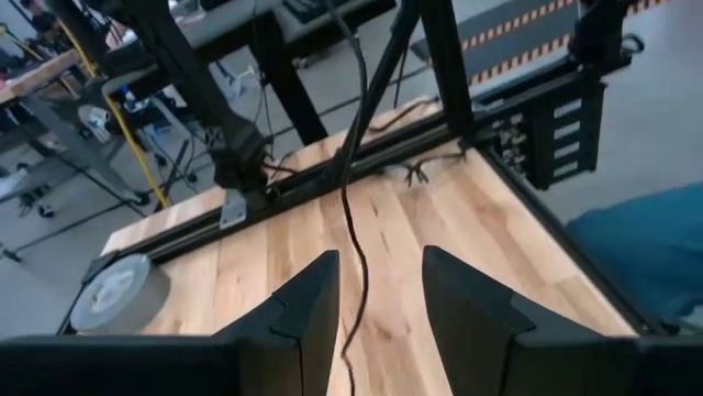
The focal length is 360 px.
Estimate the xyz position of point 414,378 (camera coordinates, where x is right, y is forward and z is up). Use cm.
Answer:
(5.9, 34.9, -17.5)

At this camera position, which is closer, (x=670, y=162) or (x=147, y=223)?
(x=147, y=223)

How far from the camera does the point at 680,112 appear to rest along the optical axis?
4.628 feet

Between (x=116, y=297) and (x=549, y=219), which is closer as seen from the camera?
(x=549, y=219)

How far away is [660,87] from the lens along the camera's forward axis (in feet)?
5.084

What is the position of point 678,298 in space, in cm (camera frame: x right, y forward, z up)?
(38.2, 41.6, -11.5)

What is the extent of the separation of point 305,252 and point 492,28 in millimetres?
2625

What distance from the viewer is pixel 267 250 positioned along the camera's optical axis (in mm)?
567

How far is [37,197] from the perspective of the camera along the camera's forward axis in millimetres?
3146

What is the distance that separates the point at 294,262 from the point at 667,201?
0.514m

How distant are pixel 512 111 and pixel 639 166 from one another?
3.474ft

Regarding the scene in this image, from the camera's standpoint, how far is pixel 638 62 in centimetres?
172.5

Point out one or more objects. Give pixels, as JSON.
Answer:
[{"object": "wire", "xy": [349, 220]}]

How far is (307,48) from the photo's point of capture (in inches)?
34.86

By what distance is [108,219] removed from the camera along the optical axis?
257.3 cm

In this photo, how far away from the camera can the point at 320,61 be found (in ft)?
11.024

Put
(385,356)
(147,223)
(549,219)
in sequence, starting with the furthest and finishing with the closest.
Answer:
1. (147,223)
2. (549,219)
3. (385,356)

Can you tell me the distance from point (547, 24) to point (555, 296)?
252.6 cm
